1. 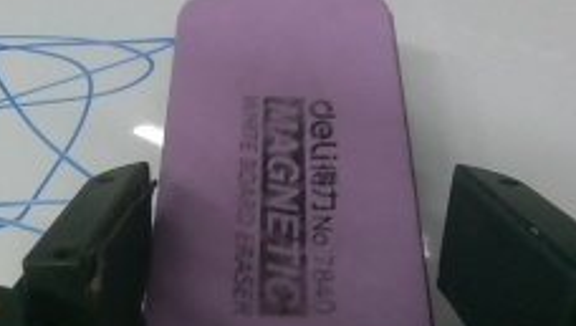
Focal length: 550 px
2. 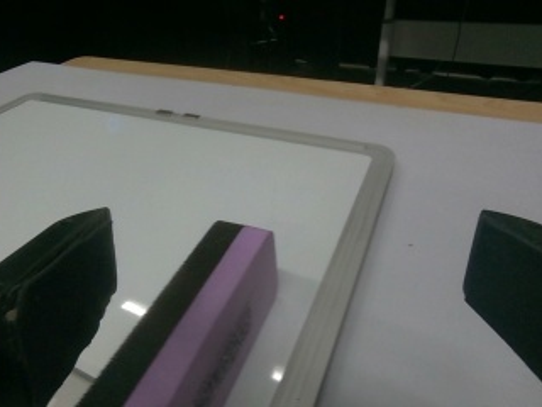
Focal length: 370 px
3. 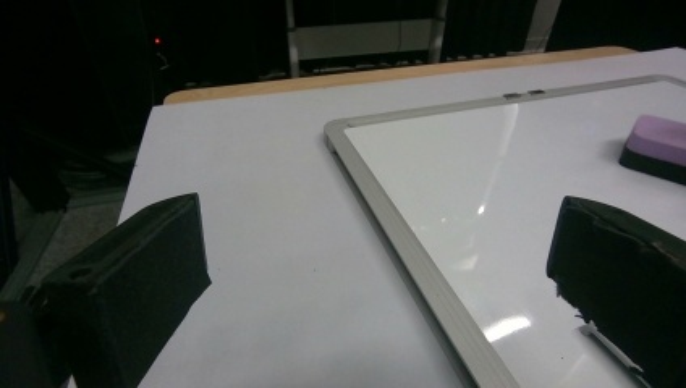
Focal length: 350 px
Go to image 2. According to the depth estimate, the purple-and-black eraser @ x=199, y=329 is 12.7 cm from the camera.
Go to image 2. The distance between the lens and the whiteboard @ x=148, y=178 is 29.4 cm.
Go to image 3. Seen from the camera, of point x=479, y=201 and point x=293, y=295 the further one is point x=479, y=201.
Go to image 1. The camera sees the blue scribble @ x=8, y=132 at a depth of 16.2 cm.
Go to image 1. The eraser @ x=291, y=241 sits 8.6 cm from the camera.
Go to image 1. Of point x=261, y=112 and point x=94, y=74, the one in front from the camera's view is point x=261, y=112.
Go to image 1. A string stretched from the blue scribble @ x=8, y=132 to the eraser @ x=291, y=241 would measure 11.6 cm.
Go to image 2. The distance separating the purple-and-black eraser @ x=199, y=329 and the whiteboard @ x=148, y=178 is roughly 19.4 cm.
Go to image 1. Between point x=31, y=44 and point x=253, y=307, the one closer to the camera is point x=253, y=307.
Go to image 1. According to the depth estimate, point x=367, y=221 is 8.7 cm from the camera.
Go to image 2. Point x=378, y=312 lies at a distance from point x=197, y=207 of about 14.0 cm.
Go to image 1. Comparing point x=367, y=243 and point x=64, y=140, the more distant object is point x=64, y=140.
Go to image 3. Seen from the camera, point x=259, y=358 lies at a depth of 17.0 cm.
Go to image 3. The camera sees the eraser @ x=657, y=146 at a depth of 26.1 cm.
